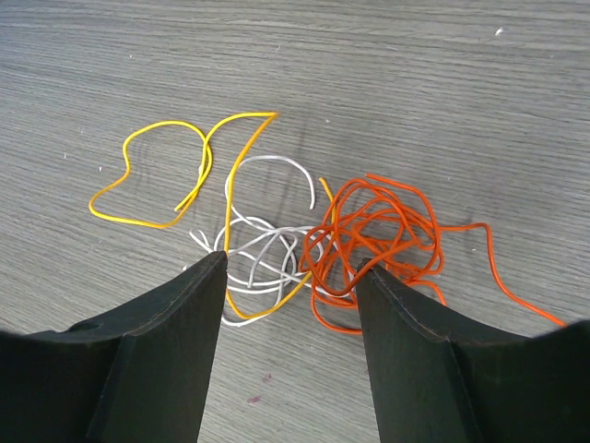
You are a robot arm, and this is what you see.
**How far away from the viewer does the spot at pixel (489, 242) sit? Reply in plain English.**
Maybe 170 millimetres.

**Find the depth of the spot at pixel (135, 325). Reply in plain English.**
About 77 millimetres from the camera.

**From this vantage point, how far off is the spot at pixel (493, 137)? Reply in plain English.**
The camera is 171 millimetres from the spot at pixel (493, 137).

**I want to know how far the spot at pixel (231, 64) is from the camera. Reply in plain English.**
Maybe 215 millimetres.

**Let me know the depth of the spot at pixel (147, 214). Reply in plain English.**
The spot at pixel (147, 214) sits about 233 millimetres away.

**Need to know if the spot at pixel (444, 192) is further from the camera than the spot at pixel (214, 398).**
No

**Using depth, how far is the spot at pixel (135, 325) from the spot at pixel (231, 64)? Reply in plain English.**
Best guess: 181 millimetres.

